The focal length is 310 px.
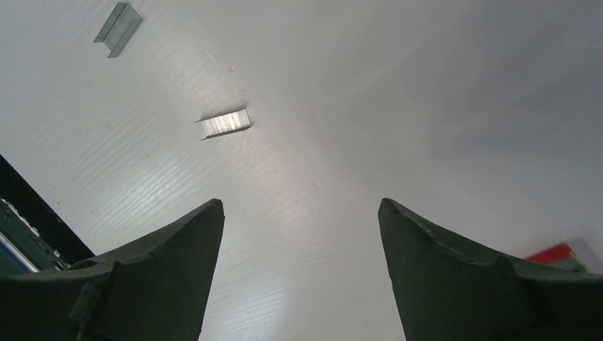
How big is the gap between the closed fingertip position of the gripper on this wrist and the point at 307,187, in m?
0.05

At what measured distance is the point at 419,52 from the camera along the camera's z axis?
155mm

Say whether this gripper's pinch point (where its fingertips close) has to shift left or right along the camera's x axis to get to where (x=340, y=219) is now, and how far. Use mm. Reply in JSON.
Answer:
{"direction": "right", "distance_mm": 26}

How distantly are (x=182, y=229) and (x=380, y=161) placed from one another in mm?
122

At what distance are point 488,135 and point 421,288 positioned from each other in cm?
10.6

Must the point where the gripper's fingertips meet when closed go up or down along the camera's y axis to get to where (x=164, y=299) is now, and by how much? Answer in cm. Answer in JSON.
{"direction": "down", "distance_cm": 1.9}

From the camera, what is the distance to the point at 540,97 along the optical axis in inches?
5.89

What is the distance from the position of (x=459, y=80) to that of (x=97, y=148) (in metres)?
0.26

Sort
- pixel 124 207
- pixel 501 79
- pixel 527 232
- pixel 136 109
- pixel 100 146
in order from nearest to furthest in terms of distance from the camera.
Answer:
pixel 501 79
pixel 527 232
pixel 136 109
pixel 100 146
pixel 124 207

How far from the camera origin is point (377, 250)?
208 millimetres

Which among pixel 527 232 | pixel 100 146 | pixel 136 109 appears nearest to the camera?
pixel 527 232

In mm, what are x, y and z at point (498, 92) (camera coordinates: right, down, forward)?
(98, -40, 153)

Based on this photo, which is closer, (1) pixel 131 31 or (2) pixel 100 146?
(1) pixel 131 31

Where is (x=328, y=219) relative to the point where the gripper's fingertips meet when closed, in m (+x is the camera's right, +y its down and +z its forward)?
(0.019, 0.016, 0.059)

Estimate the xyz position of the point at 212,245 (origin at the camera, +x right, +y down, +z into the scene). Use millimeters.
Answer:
(-39, 32, 131)

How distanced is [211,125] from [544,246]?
0.22 metres

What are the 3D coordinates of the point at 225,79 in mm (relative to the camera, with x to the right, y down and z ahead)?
(-49, -56, 188)

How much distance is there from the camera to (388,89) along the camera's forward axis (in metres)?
0.17

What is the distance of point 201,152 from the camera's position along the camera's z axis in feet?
0.70

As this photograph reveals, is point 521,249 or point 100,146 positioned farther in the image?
point 100,146

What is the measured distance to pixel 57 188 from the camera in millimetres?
266

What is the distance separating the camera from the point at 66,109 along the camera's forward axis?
0.23 meters

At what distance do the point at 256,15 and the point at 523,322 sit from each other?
0.570 feet

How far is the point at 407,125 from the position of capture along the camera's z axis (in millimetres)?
171

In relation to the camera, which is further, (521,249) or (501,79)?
(521,249)

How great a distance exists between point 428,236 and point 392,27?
0.11 m

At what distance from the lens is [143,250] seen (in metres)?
0.08
